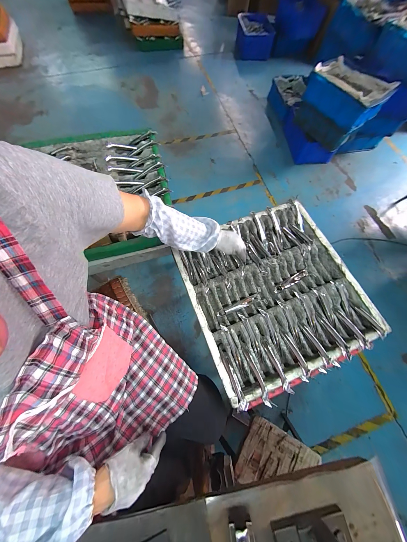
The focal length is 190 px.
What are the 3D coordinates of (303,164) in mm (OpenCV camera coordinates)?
(888, -945, 1647)

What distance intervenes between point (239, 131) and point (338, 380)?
2.13m

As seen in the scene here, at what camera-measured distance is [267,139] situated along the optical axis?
71.99 inches

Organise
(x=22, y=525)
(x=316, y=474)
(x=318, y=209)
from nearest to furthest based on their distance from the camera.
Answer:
(x=22, y=525)
(x=316, y=474)
(x=318, y=209)

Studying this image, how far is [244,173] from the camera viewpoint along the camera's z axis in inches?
62.97

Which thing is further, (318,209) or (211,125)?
(211,125)

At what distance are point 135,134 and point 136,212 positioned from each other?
26.08 inches

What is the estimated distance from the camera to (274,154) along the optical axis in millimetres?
1781

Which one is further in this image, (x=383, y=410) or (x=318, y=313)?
(x=383, y=410)

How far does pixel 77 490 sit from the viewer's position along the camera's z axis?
0.880 feet

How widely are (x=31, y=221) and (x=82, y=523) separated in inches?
16.52

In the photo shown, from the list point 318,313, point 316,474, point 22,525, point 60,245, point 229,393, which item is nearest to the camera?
point 60,245

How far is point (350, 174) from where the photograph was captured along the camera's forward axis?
1591 millimetres

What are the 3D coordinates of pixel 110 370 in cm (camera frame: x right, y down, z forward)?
(-20.1, 21.5, 40.2)

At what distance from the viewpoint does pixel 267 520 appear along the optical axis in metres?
0.34

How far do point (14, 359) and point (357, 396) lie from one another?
1.50 metres

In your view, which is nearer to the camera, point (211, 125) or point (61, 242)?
point (61, 242)

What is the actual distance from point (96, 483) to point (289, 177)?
1.99m

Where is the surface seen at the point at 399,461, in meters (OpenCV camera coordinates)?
(0.947, 0.923, 0.897)

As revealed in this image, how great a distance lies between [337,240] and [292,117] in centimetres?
114.9

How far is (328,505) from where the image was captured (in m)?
0.34

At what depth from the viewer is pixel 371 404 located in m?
1.02

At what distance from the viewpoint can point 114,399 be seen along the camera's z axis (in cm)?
40.7
